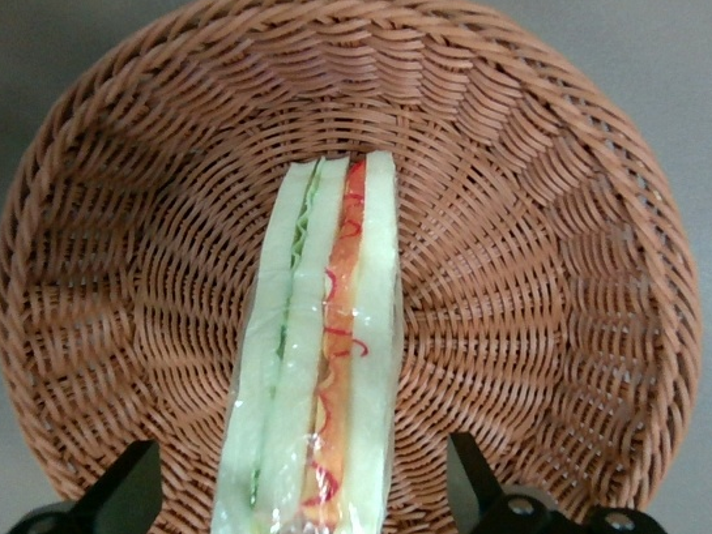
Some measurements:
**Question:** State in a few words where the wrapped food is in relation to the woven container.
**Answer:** inside the woven container

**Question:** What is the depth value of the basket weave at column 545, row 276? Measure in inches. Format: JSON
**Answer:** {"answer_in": 9.2}

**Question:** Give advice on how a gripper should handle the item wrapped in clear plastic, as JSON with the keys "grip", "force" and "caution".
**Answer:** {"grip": "close the jaws across its narrow sides near the middle", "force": "gentle", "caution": "avoid squashing the soft layers or tearing the wrapper"}

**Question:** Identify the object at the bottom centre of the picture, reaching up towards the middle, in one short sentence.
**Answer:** It is a sandwich wrapped in clear plastic.

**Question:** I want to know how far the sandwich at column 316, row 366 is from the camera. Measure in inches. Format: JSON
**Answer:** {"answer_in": 6.4}

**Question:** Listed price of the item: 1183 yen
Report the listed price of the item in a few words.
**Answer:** 1183 yen

